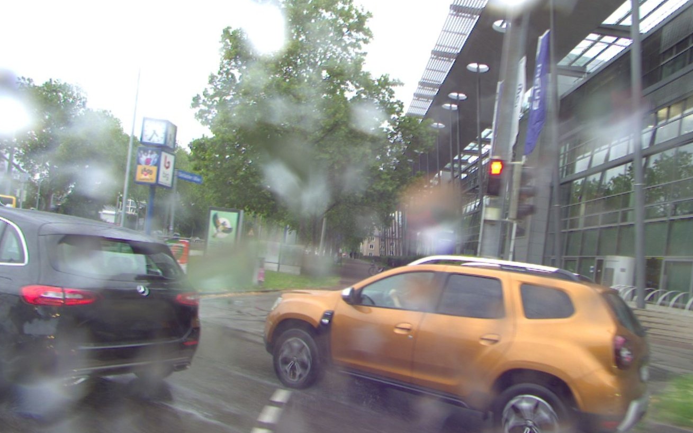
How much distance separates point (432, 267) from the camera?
2775 centimetres

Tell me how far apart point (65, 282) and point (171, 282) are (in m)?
0.85

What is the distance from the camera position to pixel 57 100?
64.2 metres

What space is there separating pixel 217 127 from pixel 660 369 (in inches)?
1254

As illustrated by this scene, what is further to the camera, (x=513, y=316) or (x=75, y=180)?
(x=75, y=180)

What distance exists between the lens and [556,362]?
4.22 meters

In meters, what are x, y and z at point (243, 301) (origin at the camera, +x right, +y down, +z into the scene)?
(-2.57, 2.07, 13.15)

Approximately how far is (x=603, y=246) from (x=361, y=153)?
19.1m

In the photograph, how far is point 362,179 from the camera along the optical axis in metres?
30.5

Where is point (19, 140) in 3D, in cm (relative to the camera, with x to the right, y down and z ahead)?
(-3543, -781, 6036)

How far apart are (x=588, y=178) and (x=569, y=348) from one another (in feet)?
123

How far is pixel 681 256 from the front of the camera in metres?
25.7

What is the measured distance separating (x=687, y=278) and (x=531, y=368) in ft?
85.5

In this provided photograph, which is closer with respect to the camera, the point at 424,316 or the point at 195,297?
the point at 195,297

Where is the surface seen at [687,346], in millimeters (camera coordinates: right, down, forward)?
(9802, 3581, 14134)

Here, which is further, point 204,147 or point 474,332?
point 204,147

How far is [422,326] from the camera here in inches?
196

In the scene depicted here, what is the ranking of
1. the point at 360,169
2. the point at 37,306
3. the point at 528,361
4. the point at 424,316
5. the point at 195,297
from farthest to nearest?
1. the point at 360,169
2. the point at 424,316
3. the point at 195,297
4. the point at 528,361
5. the point at 37,306

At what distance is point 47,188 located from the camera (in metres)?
74.4

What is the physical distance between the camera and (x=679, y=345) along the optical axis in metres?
14.3

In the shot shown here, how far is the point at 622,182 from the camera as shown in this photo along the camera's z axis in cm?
3690

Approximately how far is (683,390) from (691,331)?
33.5 ft

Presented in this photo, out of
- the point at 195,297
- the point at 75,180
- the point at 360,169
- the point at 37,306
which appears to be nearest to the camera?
the point at 37,306
